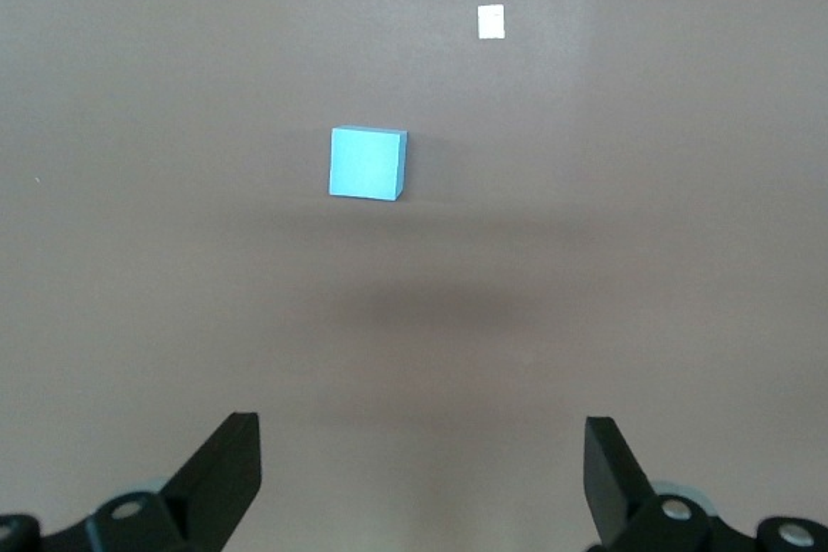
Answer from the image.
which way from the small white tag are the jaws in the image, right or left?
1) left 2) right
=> 1) left
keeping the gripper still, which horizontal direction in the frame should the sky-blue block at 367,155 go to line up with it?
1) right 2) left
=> 1) right
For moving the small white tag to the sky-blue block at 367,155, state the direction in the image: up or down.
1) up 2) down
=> 2) down
